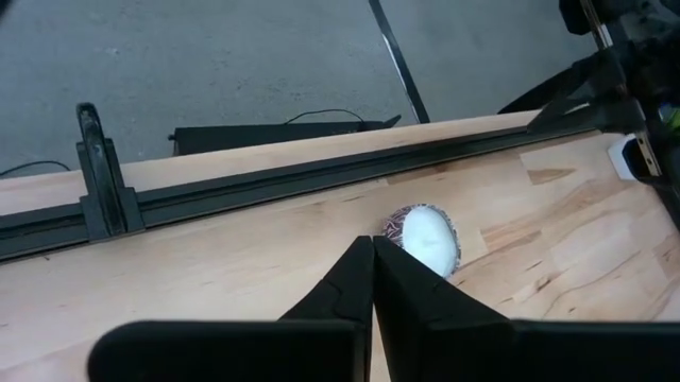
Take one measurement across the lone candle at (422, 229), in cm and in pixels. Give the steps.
Physical span ≈ 6.2 cm
Endpoints: (396, 211), (460, 256)
Span in the image = sqrt((460 - 396)^2 + (256 - 211)^2) = 78 px
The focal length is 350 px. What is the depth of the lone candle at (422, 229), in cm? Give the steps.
Distance = focal length * physical span / span in the image = 350 * 6.2 / 78 = 27.8 cm
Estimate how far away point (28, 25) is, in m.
1.03
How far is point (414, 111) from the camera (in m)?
1.62
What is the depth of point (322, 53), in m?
1.50
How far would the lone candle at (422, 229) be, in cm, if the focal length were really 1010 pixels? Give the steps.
Distance = focal length * physical span / span in the image = 1010 * 6.2 / 78 = 80.3 cm
